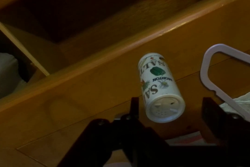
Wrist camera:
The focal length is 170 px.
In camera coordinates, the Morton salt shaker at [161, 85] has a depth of 0.17m.
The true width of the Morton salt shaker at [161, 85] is 0.04m.
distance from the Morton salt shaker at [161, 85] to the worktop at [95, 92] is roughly 0.13m
